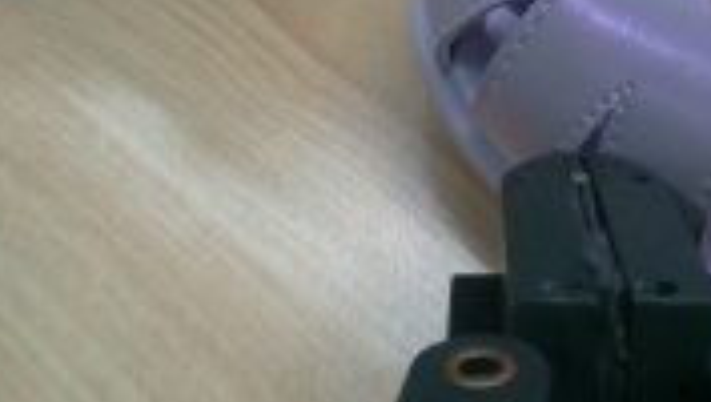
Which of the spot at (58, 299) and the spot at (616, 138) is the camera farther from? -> The spot at (58, 299).
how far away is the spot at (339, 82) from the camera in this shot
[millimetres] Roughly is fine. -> 147 millimetres.
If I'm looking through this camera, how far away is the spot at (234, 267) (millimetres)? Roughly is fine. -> 133 millimetres.
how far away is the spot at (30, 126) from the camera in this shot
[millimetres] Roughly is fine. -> 148 millimetres.
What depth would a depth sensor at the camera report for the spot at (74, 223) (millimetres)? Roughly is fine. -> 140 millimetres.
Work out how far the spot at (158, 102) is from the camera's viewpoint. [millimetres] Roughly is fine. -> 148 millimetres.
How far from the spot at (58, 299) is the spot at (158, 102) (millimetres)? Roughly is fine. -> 35 millimetres.
